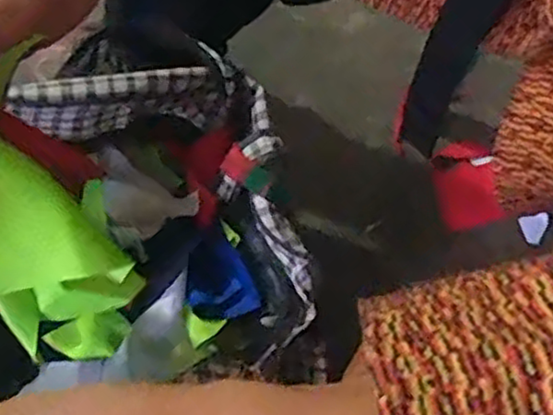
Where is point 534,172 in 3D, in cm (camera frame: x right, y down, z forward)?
(13.6, -1.9, 38.5)

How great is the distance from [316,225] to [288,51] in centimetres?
22.6

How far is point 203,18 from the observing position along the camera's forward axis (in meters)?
0.59

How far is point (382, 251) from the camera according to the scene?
75.2 cm

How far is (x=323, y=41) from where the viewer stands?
84.8 cm

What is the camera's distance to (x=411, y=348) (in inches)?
6.73

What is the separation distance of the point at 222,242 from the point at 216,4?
20.6 cm

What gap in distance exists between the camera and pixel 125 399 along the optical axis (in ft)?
0.48

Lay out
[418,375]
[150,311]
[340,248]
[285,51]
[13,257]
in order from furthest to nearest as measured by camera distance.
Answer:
[285,51] > [340,248] > [150,311] > [13,257] > [418,375]

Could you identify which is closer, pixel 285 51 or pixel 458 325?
pixel 458 325

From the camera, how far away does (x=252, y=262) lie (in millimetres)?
626

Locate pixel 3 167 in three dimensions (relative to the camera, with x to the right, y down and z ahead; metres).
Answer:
(-0.130, -0.019, 0.320)

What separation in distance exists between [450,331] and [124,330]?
457 millimetres

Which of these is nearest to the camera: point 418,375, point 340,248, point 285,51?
point 418,375

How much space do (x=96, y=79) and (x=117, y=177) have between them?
9.5 cm

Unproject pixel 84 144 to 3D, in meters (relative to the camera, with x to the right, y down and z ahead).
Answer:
(-0.167, -0.055, 0.588)

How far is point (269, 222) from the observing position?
555 millimetres

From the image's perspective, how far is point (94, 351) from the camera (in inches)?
22.93

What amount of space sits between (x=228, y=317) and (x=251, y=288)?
32mm

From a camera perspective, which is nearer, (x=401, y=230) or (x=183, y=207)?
(x=183, y=207)

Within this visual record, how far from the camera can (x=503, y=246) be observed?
30.36 inches

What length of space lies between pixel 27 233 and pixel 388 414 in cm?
23.7
